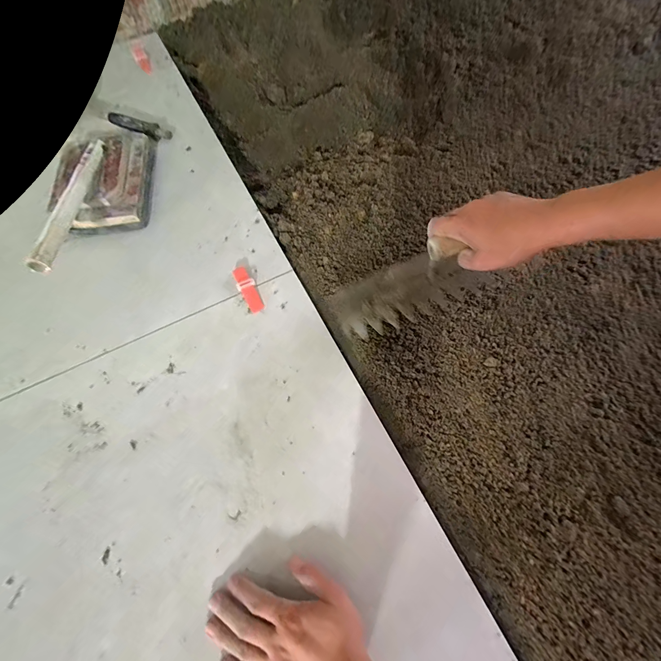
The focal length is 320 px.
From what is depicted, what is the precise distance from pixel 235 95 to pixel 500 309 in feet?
2.634

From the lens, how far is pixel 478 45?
0.782 metres

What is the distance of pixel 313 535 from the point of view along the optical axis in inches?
15.08

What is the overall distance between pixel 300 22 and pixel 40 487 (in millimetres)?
1122

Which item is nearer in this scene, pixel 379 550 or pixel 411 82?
pixel 379 550

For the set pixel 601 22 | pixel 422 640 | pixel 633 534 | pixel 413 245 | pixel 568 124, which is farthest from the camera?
pixel 601 22

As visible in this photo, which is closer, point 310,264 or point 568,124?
point 310,264

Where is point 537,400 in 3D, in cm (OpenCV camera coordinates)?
(29.4, 9.9, 44.7)

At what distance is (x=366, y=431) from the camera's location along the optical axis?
1.424ft

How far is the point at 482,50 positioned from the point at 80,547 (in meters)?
1.243

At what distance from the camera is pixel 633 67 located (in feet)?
2.437

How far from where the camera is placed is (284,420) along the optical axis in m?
0.444

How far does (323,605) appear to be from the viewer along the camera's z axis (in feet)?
1.100

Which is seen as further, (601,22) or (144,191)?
(601,22)

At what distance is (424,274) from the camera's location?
0.451 metres

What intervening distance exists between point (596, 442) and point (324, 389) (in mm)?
372

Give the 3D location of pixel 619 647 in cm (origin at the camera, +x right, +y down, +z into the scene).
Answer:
(31.3, 34.3, 34.1)

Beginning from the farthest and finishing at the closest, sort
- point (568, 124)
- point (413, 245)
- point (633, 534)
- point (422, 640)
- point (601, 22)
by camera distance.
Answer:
point (601, 22) > point (568, 124) > point (413, 245) > point (633, 534) > point (422, 640)

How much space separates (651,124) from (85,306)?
1181 mm

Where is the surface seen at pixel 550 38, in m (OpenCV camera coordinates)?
(0.522, -0.694, 0.749)

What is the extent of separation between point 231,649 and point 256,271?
48.6cm

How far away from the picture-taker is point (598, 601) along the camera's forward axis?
357mm

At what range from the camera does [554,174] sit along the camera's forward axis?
2.018ft
